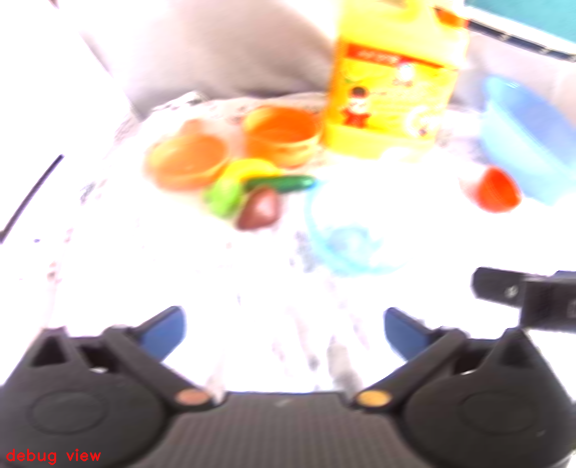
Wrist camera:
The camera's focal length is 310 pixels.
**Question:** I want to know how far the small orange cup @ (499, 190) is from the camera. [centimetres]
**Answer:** 34.4 centimeters

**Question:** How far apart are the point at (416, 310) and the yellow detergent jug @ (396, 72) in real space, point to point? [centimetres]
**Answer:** 24.9 centimeters

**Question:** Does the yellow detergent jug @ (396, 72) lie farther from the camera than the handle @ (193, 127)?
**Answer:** no

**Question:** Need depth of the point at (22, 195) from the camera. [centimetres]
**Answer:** 24.4 centimeters

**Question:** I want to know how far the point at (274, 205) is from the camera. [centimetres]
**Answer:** 29.5 centimeters

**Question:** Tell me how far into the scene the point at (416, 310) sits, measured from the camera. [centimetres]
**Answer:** 24.7 centimeters

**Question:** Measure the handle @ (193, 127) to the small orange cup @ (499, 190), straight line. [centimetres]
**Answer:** 42.5 centimeters

